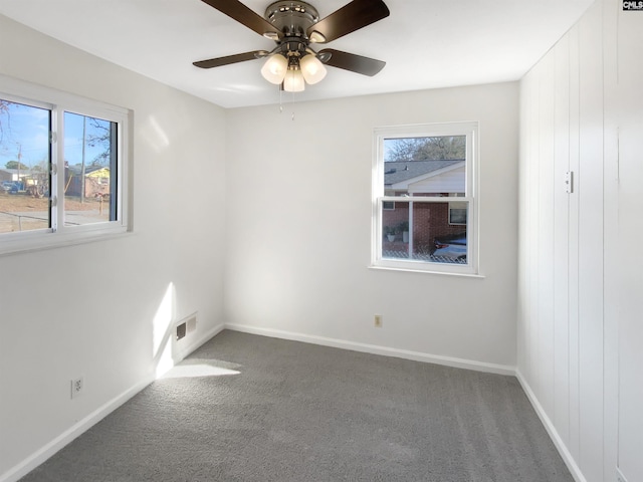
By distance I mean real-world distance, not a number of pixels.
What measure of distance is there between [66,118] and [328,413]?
2.62m

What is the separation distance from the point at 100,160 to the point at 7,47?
81 centimetres

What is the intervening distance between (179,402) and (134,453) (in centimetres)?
53

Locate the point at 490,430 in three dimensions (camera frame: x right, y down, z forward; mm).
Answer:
(1104, 1235, 2303)

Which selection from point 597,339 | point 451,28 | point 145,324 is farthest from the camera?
point 145,324

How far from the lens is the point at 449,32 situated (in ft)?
6.66

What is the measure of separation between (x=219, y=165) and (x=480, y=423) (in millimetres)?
3295

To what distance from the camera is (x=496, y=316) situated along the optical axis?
3053 millimetres

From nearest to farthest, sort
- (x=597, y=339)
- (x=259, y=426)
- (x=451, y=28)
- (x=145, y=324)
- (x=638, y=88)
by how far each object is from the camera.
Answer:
(x=638, y=88)
(x=597, y=339)
(x=451, y=28)
(x=259, y=426)
(x=145, y=324)

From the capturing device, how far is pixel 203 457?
207 centimetres

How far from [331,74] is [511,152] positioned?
5.29ft

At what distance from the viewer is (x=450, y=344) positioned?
3.19 m

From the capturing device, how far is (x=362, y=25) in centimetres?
152

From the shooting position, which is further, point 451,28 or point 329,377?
point 329,377

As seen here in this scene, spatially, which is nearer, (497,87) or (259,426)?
(259,426)

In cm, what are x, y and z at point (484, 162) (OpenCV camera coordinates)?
(139, -67, 300)

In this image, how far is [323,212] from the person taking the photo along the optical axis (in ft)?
11.6

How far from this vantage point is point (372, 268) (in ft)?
11.1

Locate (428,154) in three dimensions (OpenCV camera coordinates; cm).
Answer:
(98, -79, 323)

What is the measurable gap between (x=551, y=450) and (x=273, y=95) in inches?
134

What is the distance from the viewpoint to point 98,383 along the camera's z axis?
244 cm

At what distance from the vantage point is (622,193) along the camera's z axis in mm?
1499
